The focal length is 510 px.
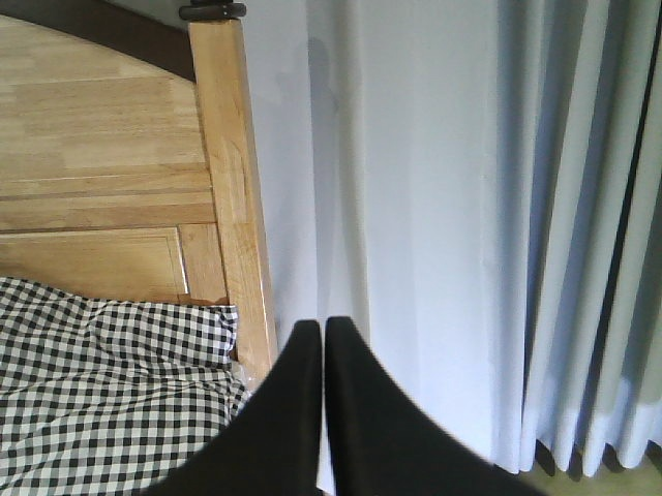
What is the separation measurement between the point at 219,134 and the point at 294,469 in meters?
0.710

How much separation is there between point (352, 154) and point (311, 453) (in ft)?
2.493

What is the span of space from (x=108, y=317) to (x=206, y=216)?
22.7 centimetres

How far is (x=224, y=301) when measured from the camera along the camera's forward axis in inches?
33.37

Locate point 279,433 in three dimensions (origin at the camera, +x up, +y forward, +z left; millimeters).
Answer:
(-29, 73, 6)

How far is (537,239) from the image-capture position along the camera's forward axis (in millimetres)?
985

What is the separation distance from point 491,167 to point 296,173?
0.327 metres

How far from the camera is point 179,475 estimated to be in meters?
0.062

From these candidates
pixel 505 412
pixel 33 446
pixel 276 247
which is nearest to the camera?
pixel 33 446

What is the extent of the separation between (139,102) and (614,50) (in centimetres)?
78.1

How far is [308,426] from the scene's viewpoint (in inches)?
2.99

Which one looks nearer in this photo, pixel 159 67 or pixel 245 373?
pixel 159 67

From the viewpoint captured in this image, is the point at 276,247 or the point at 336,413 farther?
the point at 276,247

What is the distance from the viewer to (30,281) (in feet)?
2.710

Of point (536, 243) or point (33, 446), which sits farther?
point (536, 243)

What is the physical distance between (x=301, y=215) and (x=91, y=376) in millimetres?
415

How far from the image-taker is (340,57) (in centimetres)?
79.3

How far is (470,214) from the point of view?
86.5 centimetres

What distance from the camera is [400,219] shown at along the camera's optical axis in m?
0.875

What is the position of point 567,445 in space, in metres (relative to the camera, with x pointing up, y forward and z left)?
(-0.487, 1.141, -0.545)

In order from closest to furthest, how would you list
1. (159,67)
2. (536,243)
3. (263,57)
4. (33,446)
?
(33,446) → (159,67) → (263,57) → (536,243)

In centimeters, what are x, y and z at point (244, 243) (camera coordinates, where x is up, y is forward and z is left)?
(-2.8, 79.6, 11.7)

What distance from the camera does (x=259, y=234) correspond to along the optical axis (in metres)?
0.799
